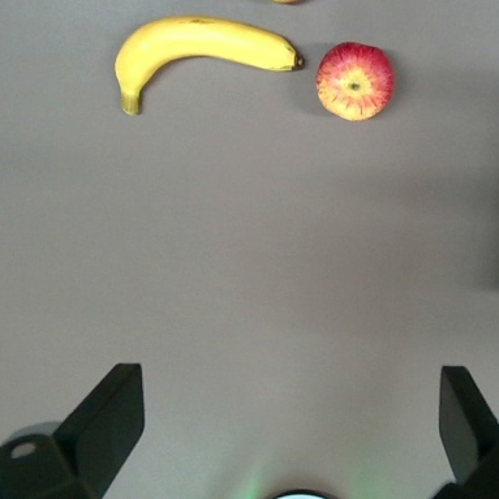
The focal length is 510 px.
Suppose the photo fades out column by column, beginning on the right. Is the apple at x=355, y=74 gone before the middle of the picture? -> yes
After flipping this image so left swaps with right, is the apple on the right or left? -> left
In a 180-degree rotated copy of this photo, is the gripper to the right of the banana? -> no
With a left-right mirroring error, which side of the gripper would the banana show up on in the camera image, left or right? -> right
